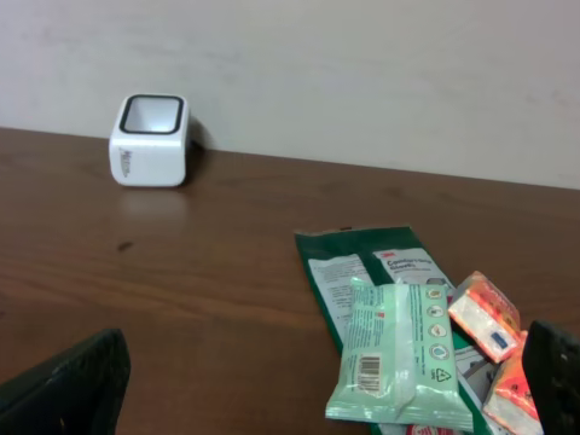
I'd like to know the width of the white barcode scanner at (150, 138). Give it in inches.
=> Edge to edge, the white barcode scanner at (150, 138) spans 3.5 in.
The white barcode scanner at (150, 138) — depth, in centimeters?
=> The white barcode scanner at (150, 138) appears at a camera distance of 47.2 cm.
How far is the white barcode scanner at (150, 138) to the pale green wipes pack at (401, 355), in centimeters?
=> The vector from the white barcode scanner at (150, 138) to the pale green wipes pack at (401, 355) has a length of 38.3 cm.
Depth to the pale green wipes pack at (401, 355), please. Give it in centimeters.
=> From the viewpoint of this photo, the pale green wipes pack at (401, 355) is 25.8 cm away.
